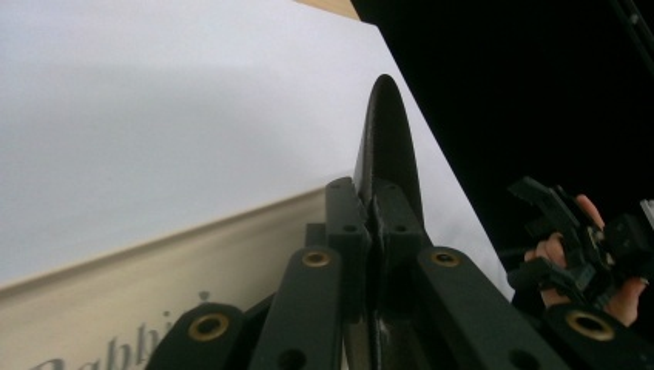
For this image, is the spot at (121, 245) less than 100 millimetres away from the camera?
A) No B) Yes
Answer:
A
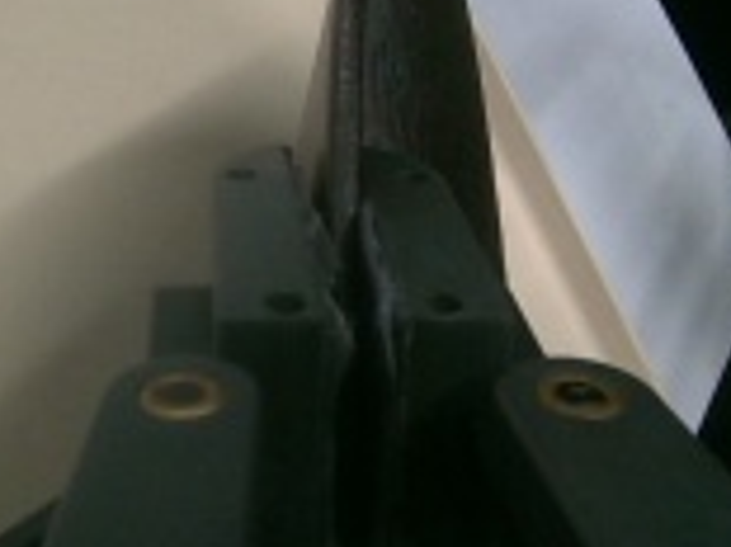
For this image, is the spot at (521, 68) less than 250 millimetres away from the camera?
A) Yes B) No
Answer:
B
